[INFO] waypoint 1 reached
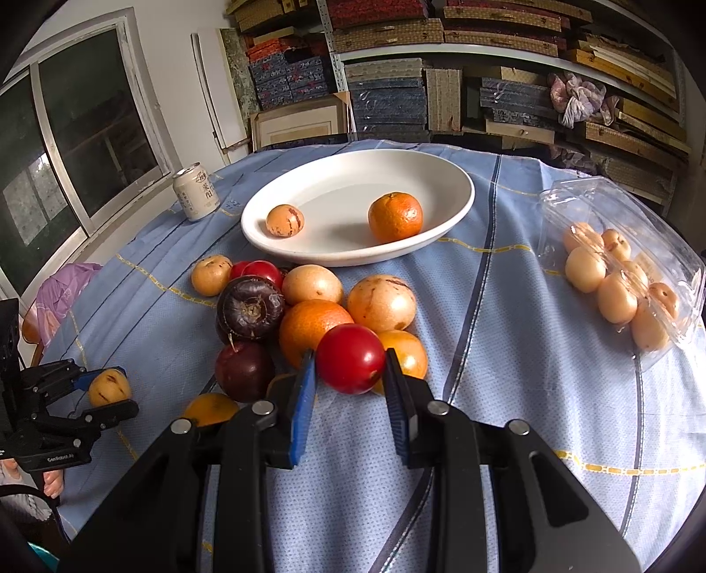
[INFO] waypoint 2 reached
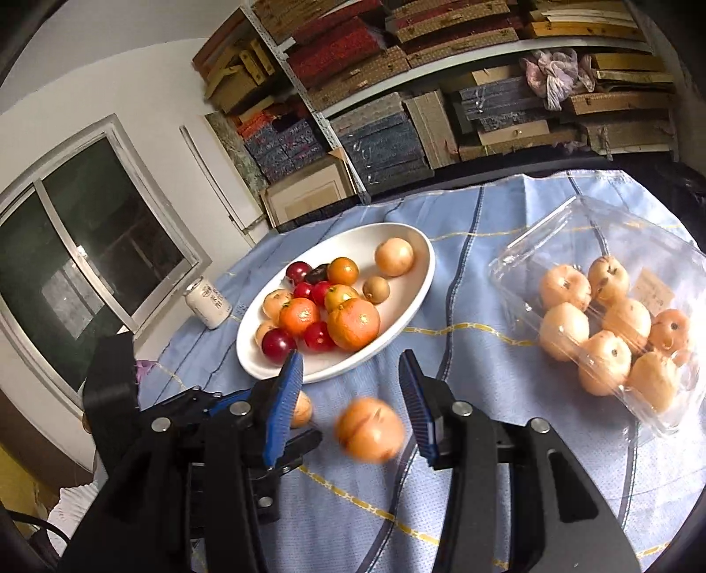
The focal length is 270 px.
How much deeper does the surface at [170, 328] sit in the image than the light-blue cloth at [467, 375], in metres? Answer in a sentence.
Measured from the camera, the surface at [170, 328] sits behind the light-blue cloth at [467, 375] by 0.994 m.
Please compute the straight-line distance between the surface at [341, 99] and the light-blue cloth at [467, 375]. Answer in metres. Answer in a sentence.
Measured in 3D, the distance from the surface at [341, 99] to the light-blue cloth at [467, 375] is 1.364 m.
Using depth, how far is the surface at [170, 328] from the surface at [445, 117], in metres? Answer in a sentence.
The distance separating the surface at [170, 328] and the surface at [445, 117] is roughly 1.712 m.
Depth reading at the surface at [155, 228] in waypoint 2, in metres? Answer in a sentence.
The camera sees the surface at [155, 228] in waypoint 2 at a depth of 1.240 m.
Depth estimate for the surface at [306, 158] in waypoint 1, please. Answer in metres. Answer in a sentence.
Measured from the camera, the surface at [306, 158] in waypoint 1 is 0.524 m away.
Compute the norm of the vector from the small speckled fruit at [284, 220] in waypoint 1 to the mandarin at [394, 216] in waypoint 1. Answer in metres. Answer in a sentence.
The distance from the small speckled fruit at [284, 220] in waypoint 1 to the mandarin at [394, 216] in waypoint 1 is 0.115 m.
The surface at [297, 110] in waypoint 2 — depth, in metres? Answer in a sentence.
From where the picture was taken, the surface at [297, 110] in waypoint 2 is about 1.428 m away.
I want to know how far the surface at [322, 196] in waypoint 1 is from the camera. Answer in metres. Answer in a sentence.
The estimated depth of the surface at [322, 196] in waypoint 1 from the camera is 0.345 m.
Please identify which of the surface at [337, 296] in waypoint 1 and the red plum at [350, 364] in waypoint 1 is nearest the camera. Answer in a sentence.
Looking at the surface at [337, 296] in waypoint 1 and the red plum at [350, 364] in waypoint 1, what sits nearer the lens is the red plum at [350, 364] in waypoint 1.
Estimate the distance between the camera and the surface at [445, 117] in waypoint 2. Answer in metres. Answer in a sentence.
The estimated depth of the surface at [445, 117] in waypoint 2 from the camera is 1.030 m.
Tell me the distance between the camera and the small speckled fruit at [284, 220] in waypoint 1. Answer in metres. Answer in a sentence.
Seen from the camera, the small speckled fruit at [284, 220] in waypoint 1 lies at a depth of 0.264 m.
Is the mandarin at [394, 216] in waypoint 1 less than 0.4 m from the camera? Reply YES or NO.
YES
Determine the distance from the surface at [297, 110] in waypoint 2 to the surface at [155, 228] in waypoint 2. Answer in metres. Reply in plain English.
Straight-line distance, the surface at [297, 110] in waypoint 2 to the surface at [155, 228] in waypoint 2: 1.130 m.
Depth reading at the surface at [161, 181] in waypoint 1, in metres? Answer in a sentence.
The estimated depth of the surface at [161, 181] in waypoint 1 from the camera is 1.113 m.
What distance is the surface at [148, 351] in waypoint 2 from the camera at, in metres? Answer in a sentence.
Looking through the camera, the surface at [148, 351] in waypoint 2 is about 1.056 m away.
